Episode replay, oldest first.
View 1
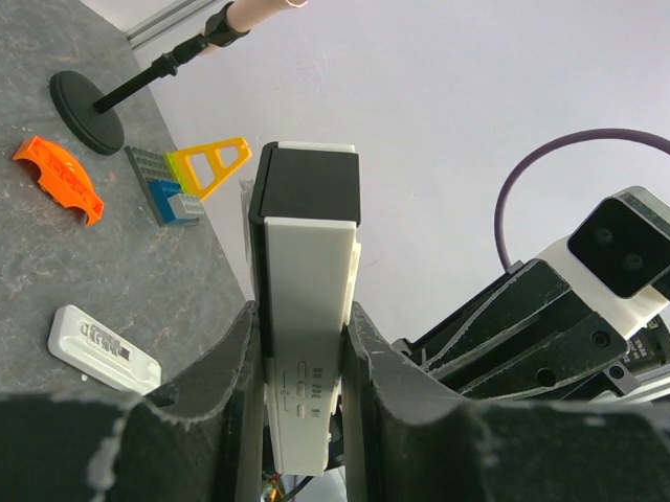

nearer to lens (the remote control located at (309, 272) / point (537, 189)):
The remote control located at (309, 272).
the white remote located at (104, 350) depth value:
39.2 centimetres.
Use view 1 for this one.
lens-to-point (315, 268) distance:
10.2 centimetres.
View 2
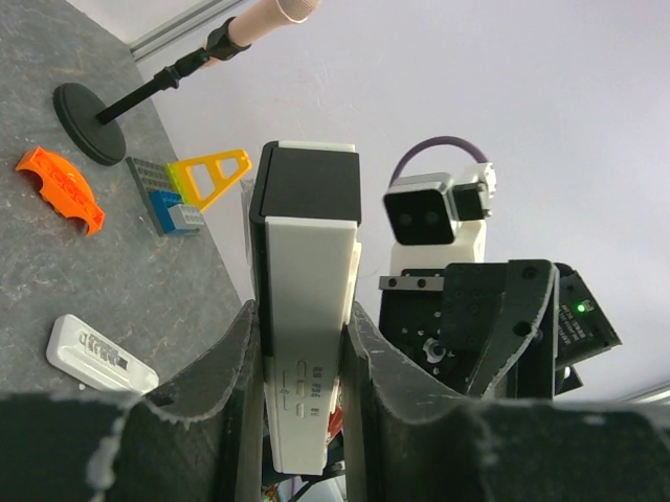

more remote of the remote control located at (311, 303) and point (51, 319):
Point (51, 319).
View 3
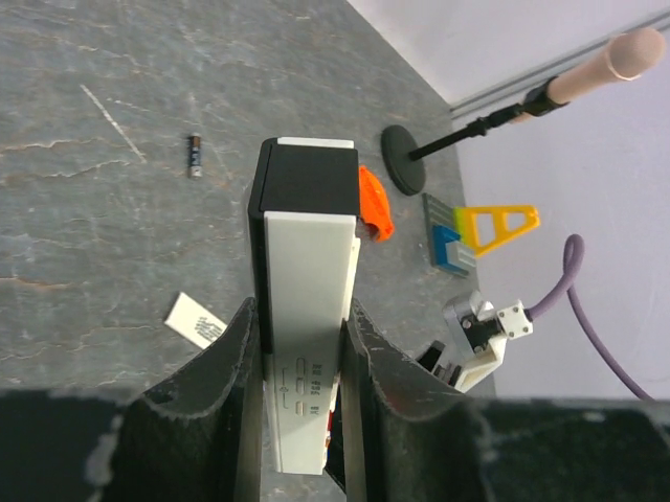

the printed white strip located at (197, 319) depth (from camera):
35.0 centimetres.
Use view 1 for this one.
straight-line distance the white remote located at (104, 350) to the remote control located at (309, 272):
36.3 centimetres.
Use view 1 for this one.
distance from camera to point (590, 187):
83.4 centimetres.
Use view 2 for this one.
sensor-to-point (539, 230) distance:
85.1 centimetres.
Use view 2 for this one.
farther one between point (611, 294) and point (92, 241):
Point (611, 294).
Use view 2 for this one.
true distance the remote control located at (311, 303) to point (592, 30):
94.8 centimetres.
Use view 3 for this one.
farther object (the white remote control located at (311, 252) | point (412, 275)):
Point (412, 275).
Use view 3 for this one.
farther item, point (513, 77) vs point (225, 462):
Point (513, 77).
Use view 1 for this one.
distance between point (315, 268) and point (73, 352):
35.2 centimetres.
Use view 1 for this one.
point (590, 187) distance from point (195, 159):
71.6 centimetres.
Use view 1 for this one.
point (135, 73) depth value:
80.5 centimetres.
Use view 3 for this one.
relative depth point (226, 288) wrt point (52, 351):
12.0 centimetres.
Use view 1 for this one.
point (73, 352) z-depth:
36.7 centimetres.
